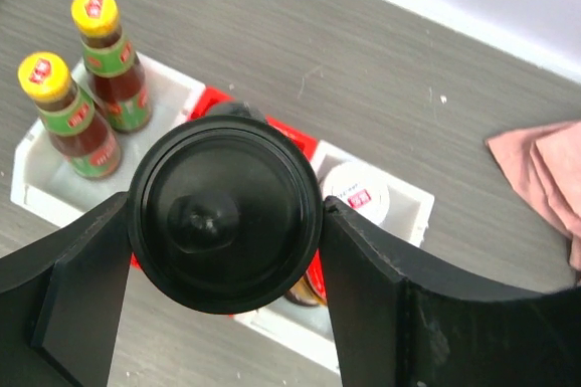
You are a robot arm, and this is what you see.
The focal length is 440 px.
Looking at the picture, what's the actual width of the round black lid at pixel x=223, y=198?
About 2.3 inches, judging by the image.
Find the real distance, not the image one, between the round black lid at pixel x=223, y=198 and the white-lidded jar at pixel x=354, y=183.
The distance is about 11.2 inches.
